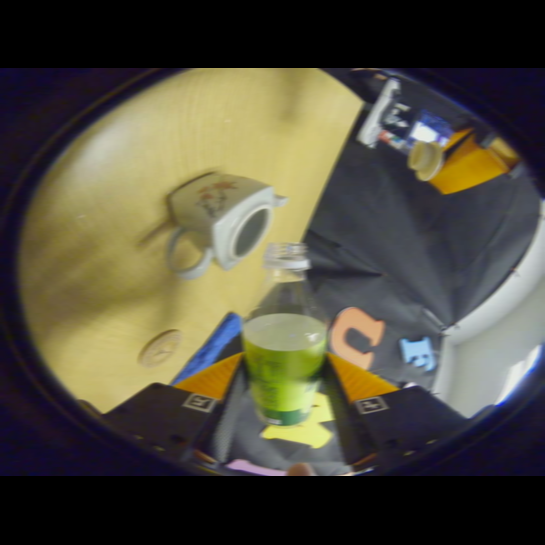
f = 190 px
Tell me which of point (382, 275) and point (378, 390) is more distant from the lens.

point (382, 275)

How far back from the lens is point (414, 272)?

roughly 868 millimeters

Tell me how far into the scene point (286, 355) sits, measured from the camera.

roughly 93 millimeters

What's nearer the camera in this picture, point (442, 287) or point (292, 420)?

point (292, 420)

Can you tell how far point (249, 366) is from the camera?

roughly 108 millimeters

